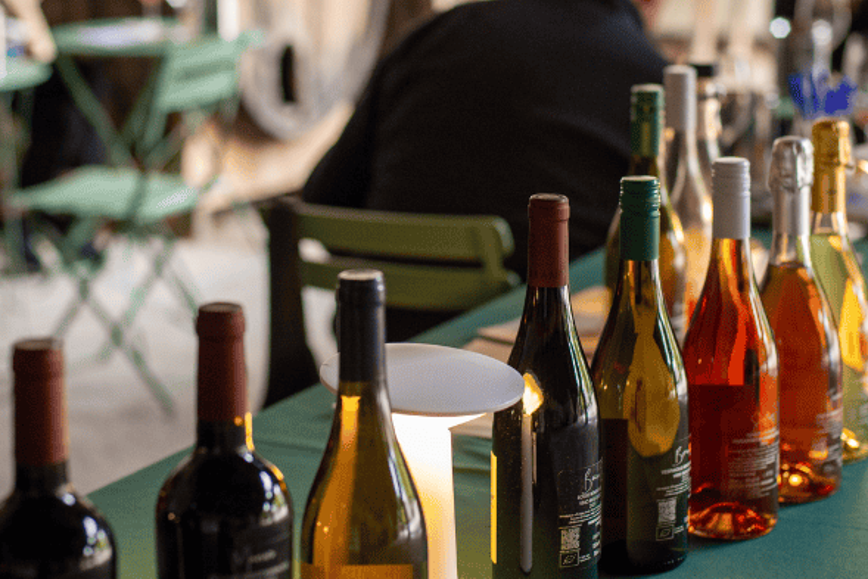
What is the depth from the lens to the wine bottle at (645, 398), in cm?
100.2
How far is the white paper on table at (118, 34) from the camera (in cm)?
439.1
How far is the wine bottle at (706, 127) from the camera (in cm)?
165.7
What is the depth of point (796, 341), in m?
1.169
